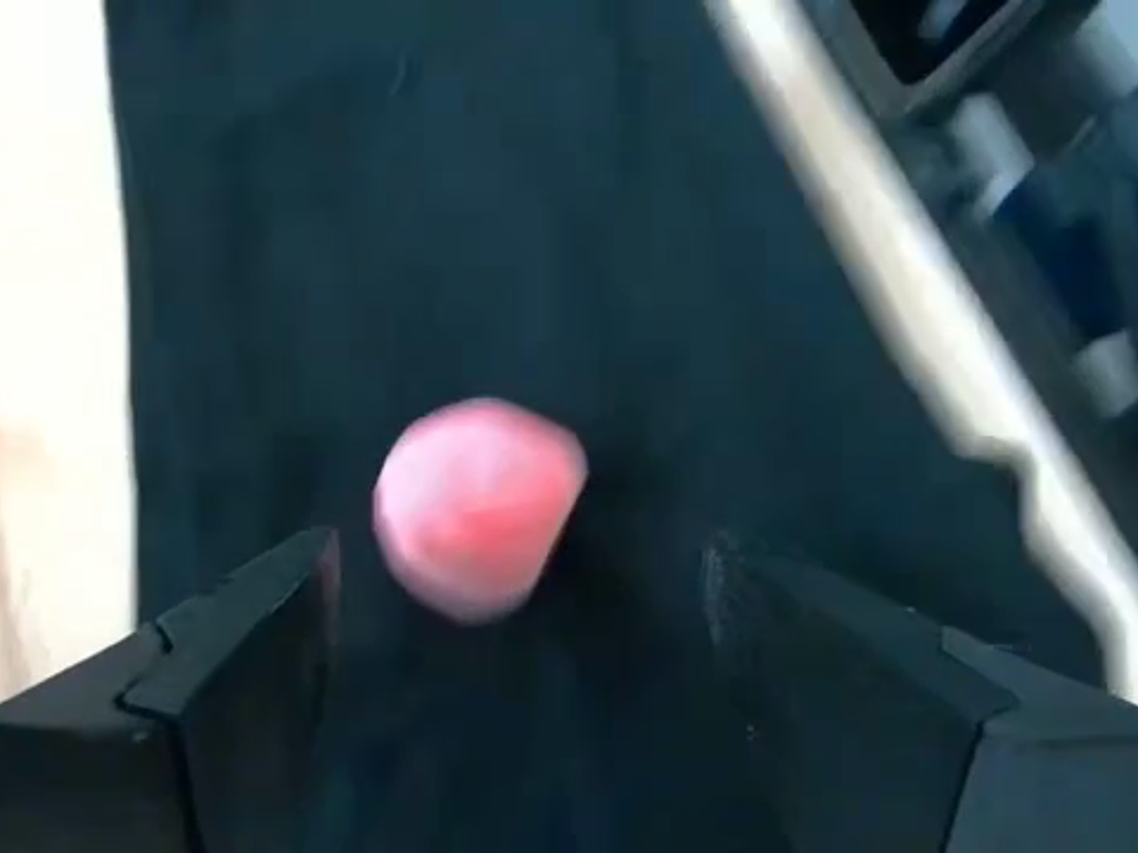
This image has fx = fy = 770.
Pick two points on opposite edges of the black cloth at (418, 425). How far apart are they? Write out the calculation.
Real size ~ 15.6 cm
Opposite edges: (136, 425), (930, 425)
Size in the image = 930 - 136 = 794 px
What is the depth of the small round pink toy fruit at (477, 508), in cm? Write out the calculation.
Real size ~ 3.2 cm
Opposite edges: (384, 464), (553, 544)
Size in the image = sqrt((553 - 384)**2 + (544 - 464)**2) = 187 px
Depth = focal length * real size / size in the image = 770 * 3.2 / 187 = 13.2 cm
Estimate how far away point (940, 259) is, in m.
0.19
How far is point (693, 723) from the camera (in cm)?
13.7
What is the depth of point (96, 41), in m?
0.18
